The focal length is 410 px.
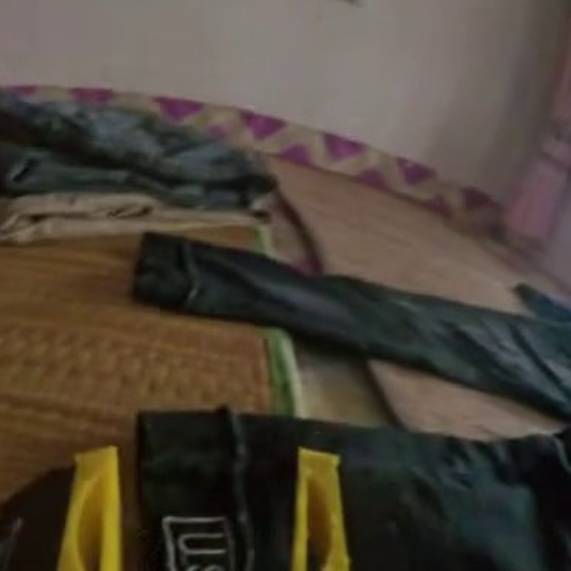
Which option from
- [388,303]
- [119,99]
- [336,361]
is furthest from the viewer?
[119,99]

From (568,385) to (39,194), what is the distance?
2.912ft

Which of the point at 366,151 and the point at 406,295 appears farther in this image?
the point at 366,151

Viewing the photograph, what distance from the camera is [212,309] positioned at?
43.6 cm

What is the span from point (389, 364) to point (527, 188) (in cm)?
263.3

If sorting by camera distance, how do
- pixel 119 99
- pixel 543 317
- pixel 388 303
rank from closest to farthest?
1. pixel 388 303
2. pixel 543 317
3. pixel 119 99

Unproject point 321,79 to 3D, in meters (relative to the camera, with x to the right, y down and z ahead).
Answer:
(0.248, -1.281, 2.536)

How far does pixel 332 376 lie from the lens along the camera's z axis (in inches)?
17.42

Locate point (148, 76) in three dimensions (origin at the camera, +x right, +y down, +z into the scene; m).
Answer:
(-0.732, -1.302, 2.368)

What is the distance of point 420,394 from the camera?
1.546 feet

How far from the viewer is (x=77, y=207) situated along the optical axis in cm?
53.4

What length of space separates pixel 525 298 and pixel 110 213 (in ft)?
4.019

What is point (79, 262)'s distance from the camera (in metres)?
0.484

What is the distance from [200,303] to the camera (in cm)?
43.7

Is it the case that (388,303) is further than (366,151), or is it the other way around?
(366,151)

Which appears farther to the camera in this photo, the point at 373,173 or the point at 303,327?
the point at 373,173

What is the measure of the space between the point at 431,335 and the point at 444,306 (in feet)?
0.557

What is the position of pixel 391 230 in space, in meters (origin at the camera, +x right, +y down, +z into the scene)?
(0.348, -0.195, 1.419)

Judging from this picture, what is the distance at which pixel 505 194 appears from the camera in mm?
2901

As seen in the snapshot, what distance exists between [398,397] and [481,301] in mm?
668

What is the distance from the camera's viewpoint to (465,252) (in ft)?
5.448

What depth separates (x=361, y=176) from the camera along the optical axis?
2.777m

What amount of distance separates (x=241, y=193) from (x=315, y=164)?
208.9cm
